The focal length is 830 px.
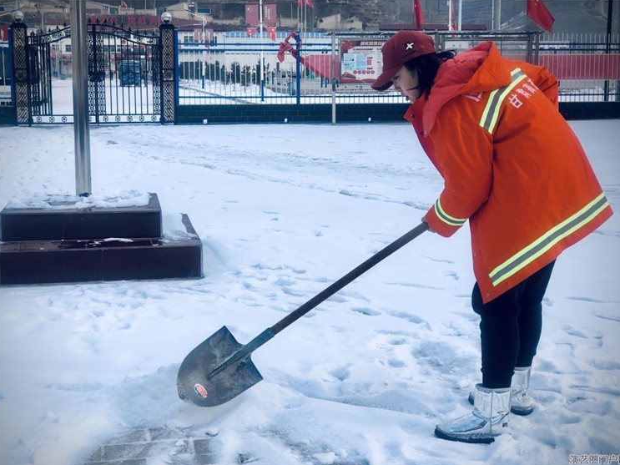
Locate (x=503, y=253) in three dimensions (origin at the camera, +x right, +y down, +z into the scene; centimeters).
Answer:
(64, 7, 274)

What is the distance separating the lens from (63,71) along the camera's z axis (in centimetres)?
2341

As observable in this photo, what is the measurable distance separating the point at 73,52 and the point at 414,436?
12.7 feet

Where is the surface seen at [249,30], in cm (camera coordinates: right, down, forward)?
(-284, -955, 3910)

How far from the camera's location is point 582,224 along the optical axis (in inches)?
108

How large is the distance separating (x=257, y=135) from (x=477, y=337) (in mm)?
11628

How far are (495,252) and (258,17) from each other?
3830cm

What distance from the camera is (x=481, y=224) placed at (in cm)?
281

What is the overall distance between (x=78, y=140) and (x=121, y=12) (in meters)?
44.2

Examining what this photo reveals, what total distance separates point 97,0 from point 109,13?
3958 millimetres

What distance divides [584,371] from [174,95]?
1487cm

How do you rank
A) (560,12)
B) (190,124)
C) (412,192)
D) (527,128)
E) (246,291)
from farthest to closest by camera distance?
1. (560,12)
2. (190,124)
3. (412,192)
4. (246,291)
5. (527,128)

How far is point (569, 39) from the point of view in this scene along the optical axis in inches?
769

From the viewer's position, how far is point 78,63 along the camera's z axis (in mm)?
5621

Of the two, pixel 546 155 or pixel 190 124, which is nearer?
pixel 546 155

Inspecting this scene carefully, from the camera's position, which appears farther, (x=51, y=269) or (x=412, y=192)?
(x=412, y=192)

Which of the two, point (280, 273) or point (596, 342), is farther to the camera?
point (280, 273)

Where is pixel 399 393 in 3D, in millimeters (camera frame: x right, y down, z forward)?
(362, 652, 3355)

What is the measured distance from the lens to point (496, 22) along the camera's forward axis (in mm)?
21446

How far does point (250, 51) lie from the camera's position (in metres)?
17.8

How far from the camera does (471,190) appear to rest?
2701 millimetres

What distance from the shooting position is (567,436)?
9.64 feet

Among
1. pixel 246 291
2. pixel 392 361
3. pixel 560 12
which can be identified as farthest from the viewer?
pixel 560 12
